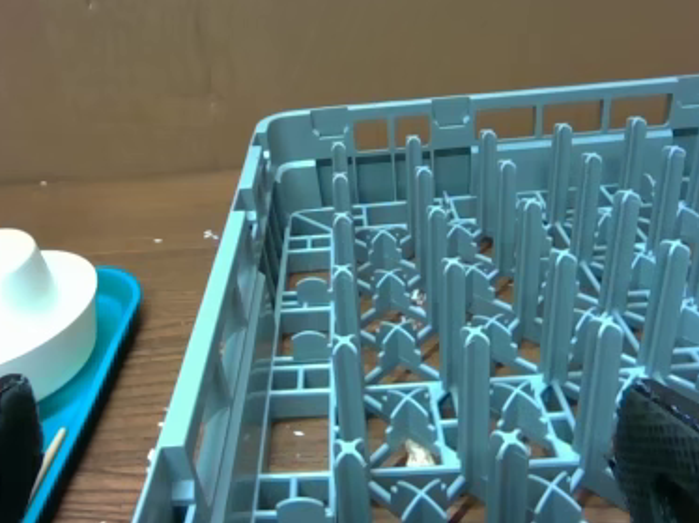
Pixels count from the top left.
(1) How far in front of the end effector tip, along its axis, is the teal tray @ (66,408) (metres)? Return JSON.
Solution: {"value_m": 0.190}
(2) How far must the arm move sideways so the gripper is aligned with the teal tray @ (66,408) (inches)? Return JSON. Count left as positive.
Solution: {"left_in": 5.9}
